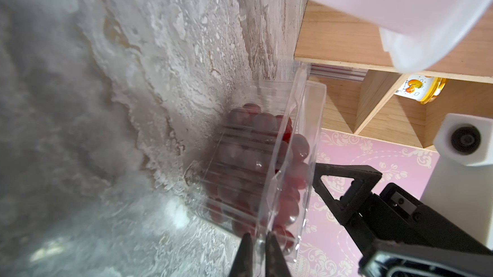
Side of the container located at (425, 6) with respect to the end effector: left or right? Right
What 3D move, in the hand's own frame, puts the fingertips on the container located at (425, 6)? Right by 5.1 cm, up by 9.5 cm and forward by 0.6 cm
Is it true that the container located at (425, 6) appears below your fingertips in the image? No
